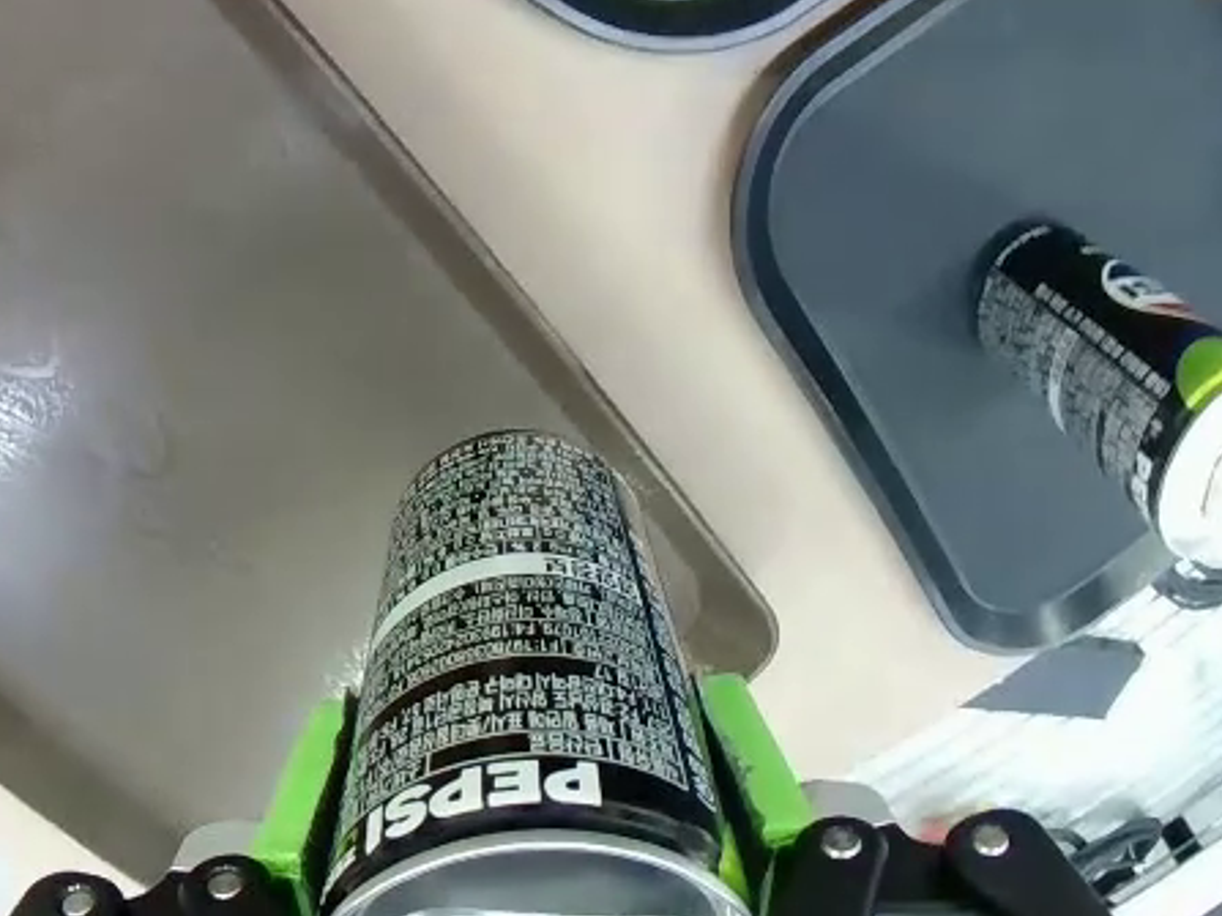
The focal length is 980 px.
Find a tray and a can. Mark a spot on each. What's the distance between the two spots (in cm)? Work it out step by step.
Tray: at (181, 313), depth: about 28.9 cm
Can: at (526, 900), depth: about 9.4 cm
Gap in the image plane: about 13.1 cm
Depth gap = 28.9 - 9.4 = 19.5 cm
Total distance = sqrt(gap in the image plane^2 + depth gap^2) = sqrt(13.1^2 + 19.5^2) = 23.5 cm
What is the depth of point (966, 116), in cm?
26.2
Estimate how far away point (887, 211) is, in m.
0.278
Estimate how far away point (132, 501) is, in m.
0.322
